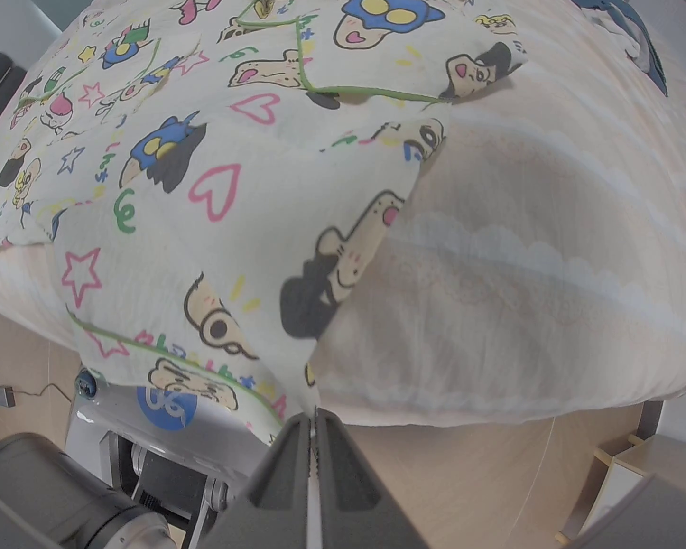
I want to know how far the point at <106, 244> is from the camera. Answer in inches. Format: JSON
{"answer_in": 3.2}
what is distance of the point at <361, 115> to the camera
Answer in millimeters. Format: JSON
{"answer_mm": 101}
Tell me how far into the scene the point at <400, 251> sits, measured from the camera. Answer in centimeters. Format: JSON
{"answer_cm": 10.0}
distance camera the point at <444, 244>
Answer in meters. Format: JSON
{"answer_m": 0.101}
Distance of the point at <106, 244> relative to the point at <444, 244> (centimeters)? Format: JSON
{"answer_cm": 15.3}
